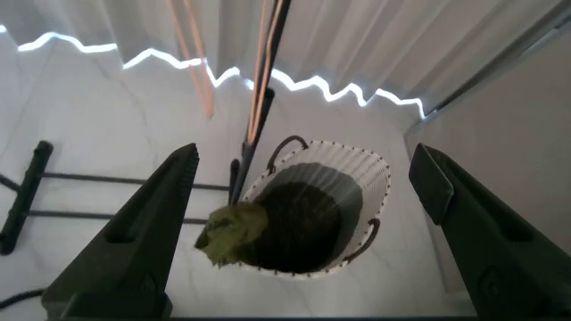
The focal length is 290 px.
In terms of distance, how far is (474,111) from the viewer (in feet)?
3.906

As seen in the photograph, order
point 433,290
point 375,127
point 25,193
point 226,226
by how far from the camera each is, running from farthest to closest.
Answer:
point 375,127 → point 433,290 → point 25,193 → point 226,226

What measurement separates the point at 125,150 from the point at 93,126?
170 mm

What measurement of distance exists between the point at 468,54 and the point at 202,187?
127.8cm

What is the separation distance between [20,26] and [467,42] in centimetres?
185.8

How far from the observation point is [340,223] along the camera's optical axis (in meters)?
1.067

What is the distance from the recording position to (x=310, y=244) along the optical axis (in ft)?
3.804

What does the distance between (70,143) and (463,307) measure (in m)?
1.737

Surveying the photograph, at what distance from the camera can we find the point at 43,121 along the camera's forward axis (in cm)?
113.2

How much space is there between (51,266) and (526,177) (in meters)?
1.646

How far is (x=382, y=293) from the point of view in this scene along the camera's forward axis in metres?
1.155

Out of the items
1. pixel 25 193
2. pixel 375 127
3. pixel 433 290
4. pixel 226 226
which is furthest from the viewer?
pixel 375 127

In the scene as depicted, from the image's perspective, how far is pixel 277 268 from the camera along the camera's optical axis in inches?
43.70

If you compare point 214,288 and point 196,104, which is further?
point 196,104

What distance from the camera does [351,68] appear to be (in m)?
1.374

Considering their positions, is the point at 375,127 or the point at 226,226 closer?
the point at 226,226

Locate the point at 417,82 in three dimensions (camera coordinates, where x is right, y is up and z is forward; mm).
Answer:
(692, 402, 1463)

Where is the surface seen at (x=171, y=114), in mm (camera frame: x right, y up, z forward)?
(-490, 206, 1272)

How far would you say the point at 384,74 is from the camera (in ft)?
4.570

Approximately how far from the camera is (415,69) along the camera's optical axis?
1387 millimetres

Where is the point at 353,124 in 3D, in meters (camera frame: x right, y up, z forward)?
(0.367, 0.190, 1.490)

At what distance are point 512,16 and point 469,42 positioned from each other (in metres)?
0.161

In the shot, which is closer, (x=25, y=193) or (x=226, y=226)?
(x=226, y=226)
